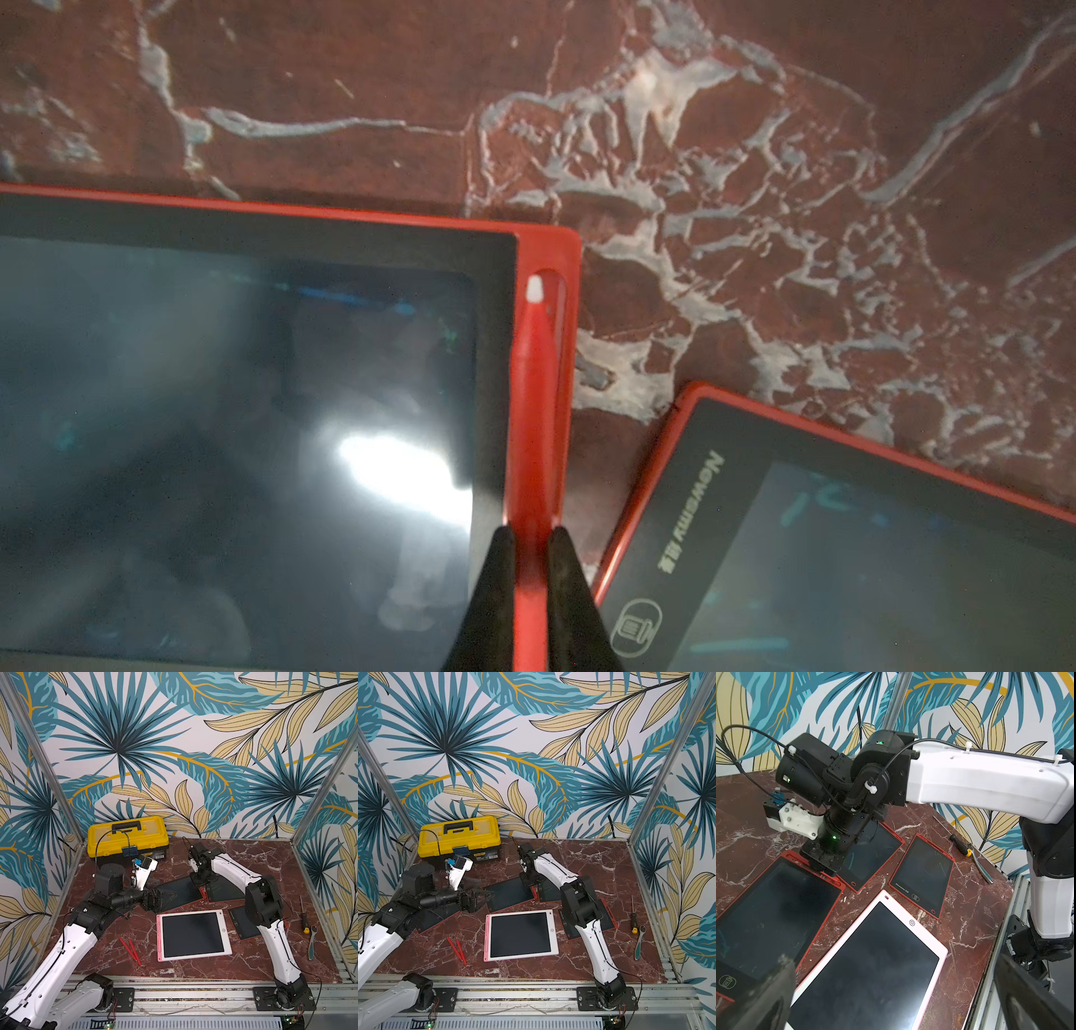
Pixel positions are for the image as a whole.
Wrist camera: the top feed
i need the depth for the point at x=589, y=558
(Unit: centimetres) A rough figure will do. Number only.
11
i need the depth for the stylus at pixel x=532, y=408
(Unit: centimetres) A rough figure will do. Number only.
9
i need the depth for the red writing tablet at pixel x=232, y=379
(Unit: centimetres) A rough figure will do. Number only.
10
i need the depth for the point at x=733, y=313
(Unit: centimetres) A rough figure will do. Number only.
10
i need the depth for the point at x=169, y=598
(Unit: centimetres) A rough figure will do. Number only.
11
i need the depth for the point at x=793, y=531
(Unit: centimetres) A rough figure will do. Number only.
11
